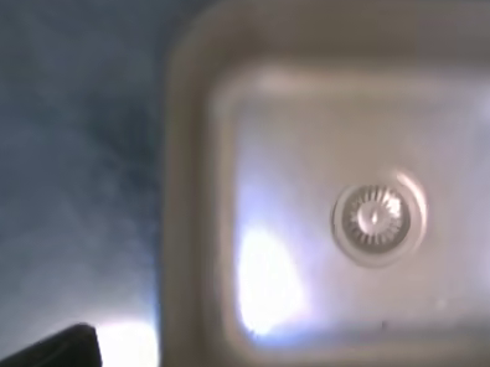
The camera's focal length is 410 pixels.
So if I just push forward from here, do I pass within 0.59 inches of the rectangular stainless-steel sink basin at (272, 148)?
no
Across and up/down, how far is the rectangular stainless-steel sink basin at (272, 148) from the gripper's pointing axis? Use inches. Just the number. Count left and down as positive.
[0.9, 1.1]
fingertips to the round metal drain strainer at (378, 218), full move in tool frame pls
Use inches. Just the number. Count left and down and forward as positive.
[-2.3, 3.1, 7.9]
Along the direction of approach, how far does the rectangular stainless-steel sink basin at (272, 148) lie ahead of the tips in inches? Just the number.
8.6
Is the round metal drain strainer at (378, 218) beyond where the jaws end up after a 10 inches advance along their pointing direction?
no
